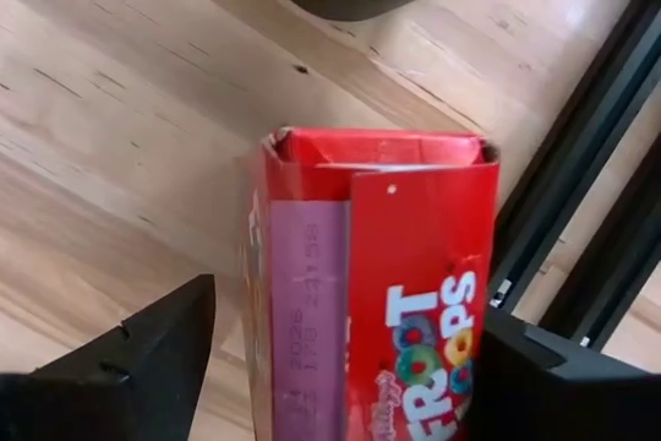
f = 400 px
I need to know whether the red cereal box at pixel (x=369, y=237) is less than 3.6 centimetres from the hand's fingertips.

nope

